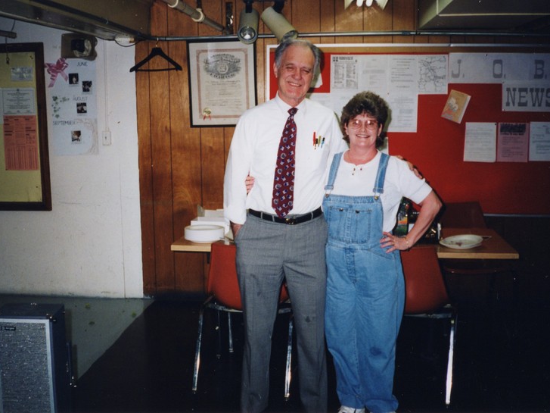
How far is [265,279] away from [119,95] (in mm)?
2727

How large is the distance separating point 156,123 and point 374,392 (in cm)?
295

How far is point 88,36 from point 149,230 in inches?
70.5

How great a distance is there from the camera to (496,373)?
9.36 ft

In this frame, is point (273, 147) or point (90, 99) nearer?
point (273, 147)

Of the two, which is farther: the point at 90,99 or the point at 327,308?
the point at 90,99

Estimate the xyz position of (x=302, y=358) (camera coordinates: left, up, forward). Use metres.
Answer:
(-0.13, -0.74, 2.20)

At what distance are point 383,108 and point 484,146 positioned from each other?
86.3 inches

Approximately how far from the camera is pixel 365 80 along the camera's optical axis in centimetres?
392

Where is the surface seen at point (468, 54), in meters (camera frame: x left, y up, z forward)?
(-1.65, 1.29, 3.83)

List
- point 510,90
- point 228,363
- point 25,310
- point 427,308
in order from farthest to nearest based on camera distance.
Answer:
point 510,90, point 228,363, point 427,308, point 25,310

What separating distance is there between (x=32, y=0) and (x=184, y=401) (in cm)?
248

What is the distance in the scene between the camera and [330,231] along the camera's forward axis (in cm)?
219

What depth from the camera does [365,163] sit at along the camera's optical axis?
216cm

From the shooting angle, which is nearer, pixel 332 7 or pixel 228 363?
pixel 228 363

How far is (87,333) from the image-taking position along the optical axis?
11.5ft

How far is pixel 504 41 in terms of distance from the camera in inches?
150

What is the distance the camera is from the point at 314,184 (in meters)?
2.20

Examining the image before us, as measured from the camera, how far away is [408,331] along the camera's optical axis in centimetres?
349

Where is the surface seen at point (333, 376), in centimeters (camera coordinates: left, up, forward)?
(-37, -107, 285)

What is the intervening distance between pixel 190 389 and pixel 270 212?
128 centimetres

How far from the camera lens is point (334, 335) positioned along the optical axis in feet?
7.28

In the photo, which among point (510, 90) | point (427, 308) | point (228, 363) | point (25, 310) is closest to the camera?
point (25, 310)
